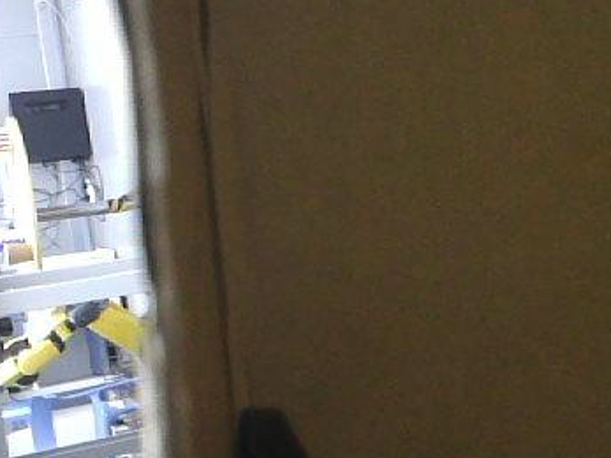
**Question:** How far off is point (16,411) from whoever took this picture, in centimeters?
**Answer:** Around 434.9cm

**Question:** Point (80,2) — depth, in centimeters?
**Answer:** Around 508.3cm

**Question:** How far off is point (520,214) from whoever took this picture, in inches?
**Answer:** Around 6.7in

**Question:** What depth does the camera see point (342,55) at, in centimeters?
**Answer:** Around 15.9cm

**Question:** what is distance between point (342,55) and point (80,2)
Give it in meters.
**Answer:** Around 5.268m

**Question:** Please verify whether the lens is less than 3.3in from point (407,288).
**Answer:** Nope

